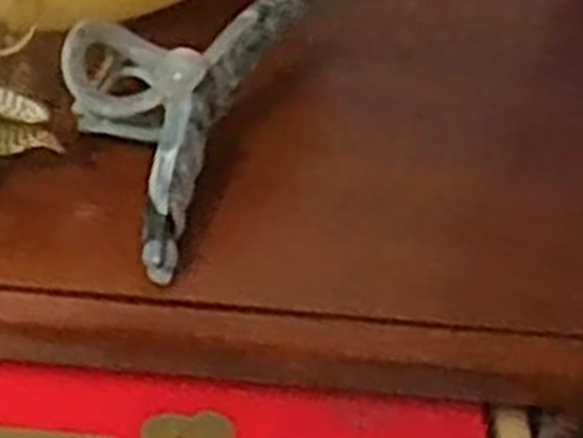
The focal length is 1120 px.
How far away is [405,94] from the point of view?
0.454m

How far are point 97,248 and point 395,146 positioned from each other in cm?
12.5

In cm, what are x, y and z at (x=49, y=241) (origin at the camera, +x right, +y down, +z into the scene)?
(-8.3, 0.8, 37.9)

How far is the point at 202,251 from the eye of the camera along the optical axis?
0.382 metres

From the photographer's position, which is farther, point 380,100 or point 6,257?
point 380,100

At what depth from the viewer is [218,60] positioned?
38.7 centimetres

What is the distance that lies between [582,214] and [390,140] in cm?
7.3

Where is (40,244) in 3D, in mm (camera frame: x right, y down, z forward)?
(-86, 9, 378)

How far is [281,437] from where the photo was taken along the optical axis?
427mm

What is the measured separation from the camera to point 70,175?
40.0 cm

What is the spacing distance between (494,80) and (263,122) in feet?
0.335

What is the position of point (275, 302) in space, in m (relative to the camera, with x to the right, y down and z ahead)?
(-0.006, 0.027, 0.371)

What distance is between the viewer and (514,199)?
0.429m

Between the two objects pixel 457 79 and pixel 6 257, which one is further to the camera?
pixel 457 79

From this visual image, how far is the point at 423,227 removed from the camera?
41.4cm

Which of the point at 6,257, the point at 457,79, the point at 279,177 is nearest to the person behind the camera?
the point at 6,257

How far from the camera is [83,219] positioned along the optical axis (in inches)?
15.27

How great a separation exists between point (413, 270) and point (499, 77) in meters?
0.112

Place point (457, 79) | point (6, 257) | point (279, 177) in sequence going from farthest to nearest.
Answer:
point (457, 79) > point (279, 177) > point (6, 257)

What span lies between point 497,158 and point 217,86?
117 millimetres

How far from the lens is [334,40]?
0.464 meters

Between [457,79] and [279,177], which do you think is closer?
[279,177]

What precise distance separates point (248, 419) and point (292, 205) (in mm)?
84
